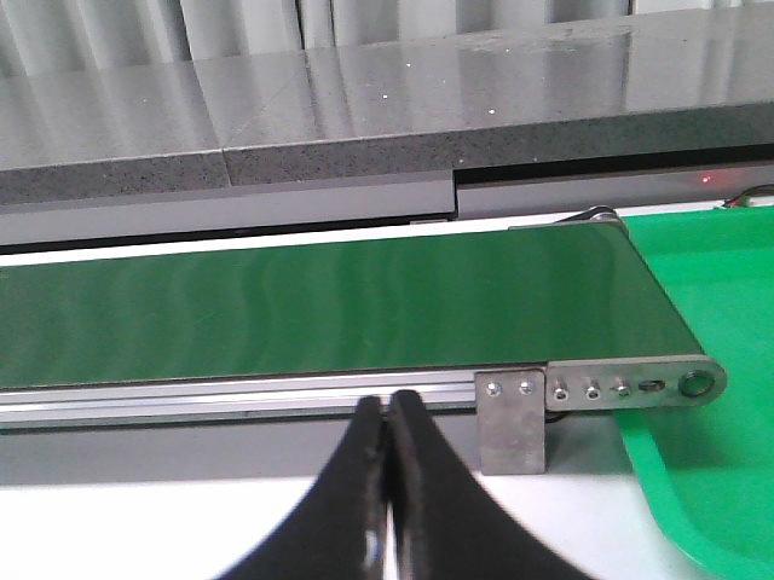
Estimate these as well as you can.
The gripper's remaining advance to be level with the green tray at x=703, y=459 is 16.1 centimetres.
The alignment correction needed for the green tray at x=703, y=459 in the gripper's own frame is 16.2 centimetres right and 12.7 centimetres down.
